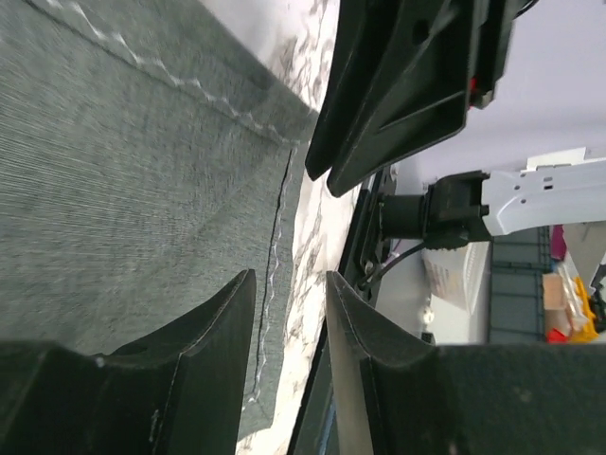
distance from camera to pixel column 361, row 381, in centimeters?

Roughly 5.7 centimeters from the viewpoint.

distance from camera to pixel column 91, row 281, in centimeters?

Roughly 15.7 centimeters from the viewpoint.

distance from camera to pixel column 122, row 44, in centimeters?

Roughly 16.9 centimeters from the viewpoint.

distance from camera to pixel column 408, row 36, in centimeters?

Roughly 15.3 centimeters from the viewpoint.

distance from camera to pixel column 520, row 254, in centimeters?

Roughly 243.2 centimeters from the viewpoint.

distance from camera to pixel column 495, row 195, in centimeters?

Roughly 41.7 centimeters from the viewpoint.

